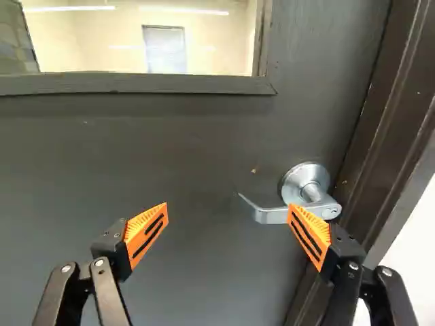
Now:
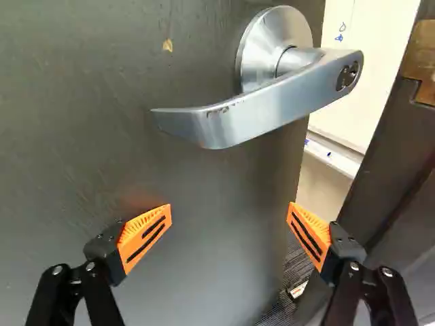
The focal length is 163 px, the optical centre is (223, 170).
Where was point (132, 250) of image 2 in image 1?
moved
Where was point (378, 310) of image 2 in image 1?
on the gripper
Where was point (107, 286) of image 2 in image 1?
on the gripper
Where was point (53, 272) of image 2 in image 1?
on the gripper
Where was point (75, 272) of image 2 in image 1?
on the gripper
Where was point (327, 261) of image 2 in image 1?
on the gripper
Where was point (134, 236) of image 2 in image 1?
moved
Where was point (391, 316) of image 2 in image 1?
on the gripper
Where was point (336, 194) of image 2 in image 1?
hidden
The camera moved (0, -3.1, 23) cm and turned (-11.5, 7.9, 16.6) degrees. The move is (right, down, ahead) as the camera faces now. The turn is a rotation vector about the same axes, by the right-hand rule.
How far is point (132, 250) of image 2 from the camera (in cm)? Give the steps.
In image 1: it moved, so can't triangulate
Depth by eye ≈ 12.5 cm
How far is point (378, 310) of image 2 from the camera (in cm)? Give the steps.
In image 1: it moves with the camera, so can't triangulate
Depth by eye ≈ 9.2 cm
